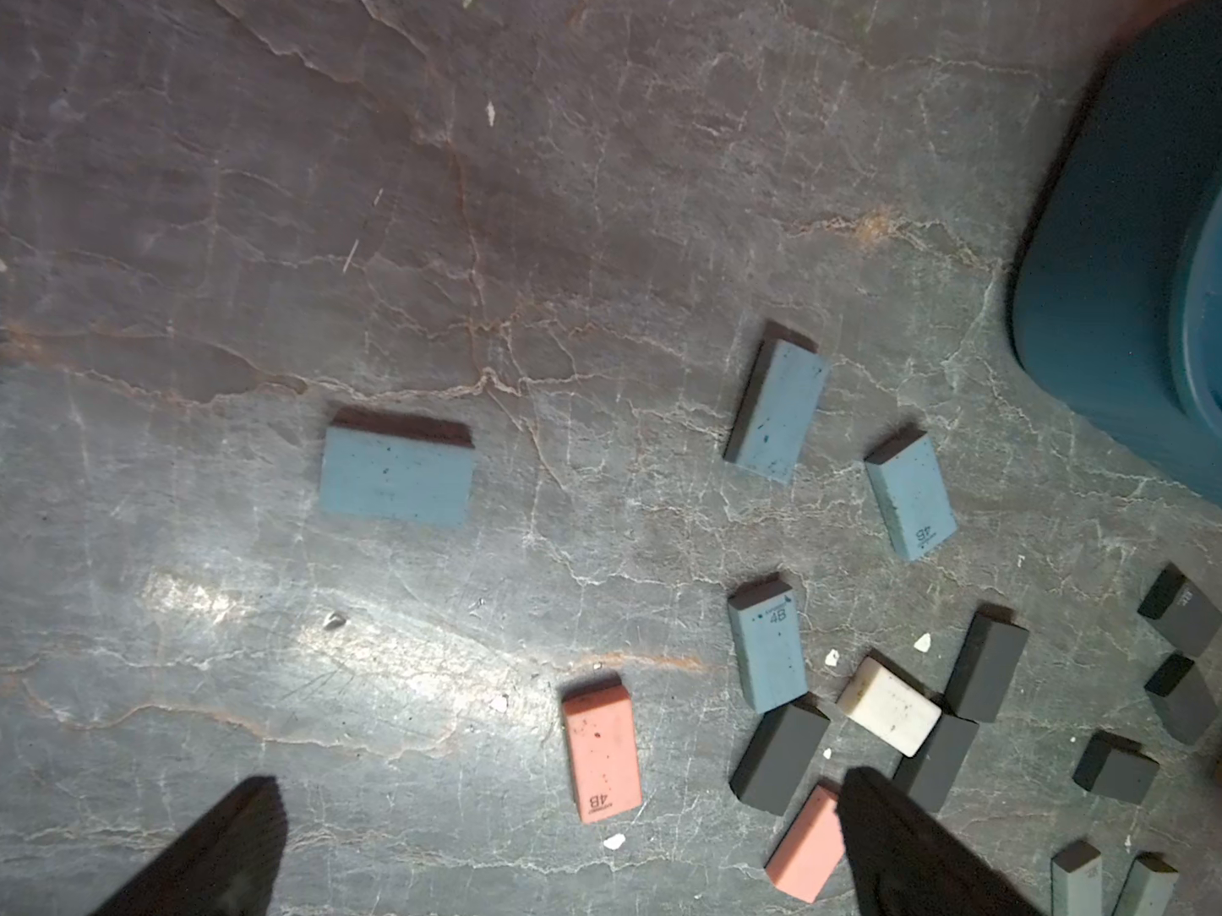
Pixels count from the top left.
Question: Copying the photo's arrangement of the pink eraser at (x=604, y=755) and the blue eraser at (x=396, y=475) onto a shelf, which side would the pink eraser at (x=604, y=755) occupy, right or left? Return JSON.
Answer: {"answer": "right"}

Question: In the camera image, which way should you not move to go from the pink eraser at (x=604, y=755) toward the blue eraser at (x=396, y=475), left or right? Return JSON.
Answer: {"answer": "right"}

